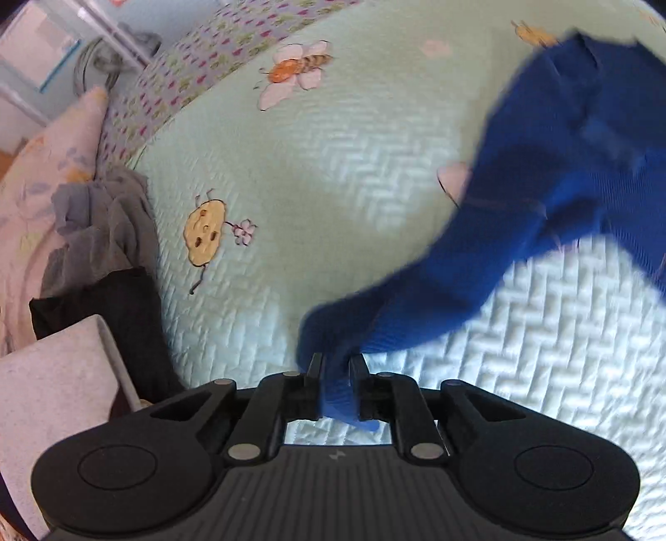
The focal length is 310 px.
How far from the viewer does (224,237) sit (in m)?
0.324

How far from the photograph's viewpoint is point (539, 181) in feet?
0.692

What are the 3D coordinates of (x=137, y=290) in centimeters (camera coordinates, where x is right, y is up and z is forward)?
(-20.9, -0.5, 27.7)

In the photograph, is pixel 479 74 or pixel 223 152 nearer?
pixel 479 74

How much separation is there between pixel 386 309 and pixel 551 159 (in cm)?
20.4

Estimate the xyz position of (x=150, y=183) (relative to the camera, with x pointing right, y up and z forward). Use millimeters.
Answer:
(-315, 172, 432)

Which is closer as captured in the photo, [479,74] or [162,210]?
[479,74]

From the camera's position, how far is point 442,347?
0.217 metres

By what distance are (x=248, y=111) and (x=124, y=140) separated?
464mm

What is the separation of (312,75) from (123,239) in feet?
1.125

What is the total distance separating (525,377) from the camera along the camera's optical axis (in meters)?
0.189

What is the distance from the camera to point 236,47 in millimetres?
528

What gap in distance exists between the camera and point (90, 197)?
15.93 inches

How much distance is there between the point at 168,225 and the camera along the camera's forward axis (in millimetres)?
372

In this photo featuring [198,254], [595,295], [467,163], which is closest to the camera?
[595,295]

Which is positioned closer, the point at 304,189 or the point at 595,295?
the point at 595,295

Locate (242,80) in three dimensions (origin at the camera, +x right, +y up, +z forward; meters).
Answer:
(-0.166, 0.359, 0.438)

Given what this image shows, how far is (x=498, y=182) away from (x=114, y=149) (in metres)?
0.850

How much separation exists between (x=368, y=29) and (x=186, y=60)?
58.3 cm

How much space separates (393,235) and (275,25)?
25.05 inches

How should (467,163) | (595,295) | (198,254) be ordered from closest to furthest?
(595,295) < (467,163) < (198,254)

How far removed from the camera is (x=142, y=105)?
2.047 feet

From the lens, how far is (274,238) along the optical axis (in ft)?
0.983
